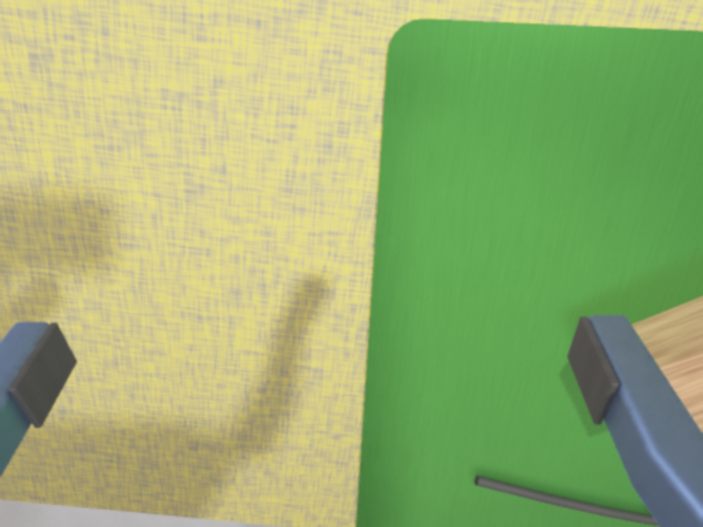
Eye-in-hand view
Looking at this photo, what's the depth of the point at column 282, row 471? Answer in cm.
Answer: 33.5 cm
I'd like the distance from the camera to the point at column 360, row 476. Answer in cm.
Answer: 33.3 cm
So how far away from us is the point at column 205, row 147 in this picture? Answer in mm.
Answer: 238 mm
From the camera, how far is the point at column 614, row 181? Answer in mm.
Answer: 240 mm
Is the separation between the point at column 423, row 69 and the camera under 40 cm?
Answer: Yes
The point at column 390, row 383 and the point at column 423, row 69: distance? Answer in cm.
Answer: 16.7 cm
